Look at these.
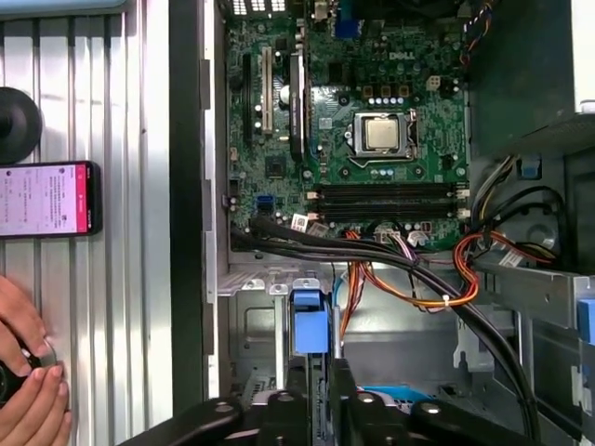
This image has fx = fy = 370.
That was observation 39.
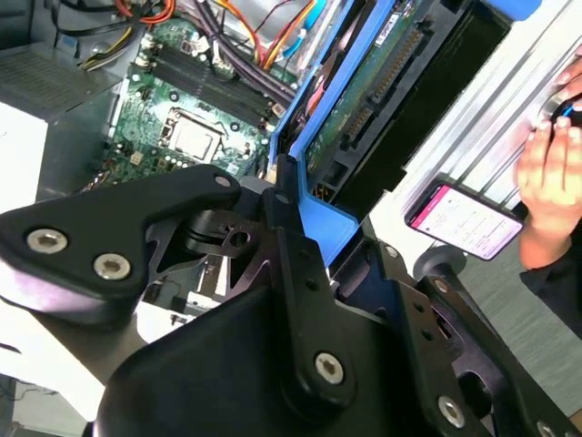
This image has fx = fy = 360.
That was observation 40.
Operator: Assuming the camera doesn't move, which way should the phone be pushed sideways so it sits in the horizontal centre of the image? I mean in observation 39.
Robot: right
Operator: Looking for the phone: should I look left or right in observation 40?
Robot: right
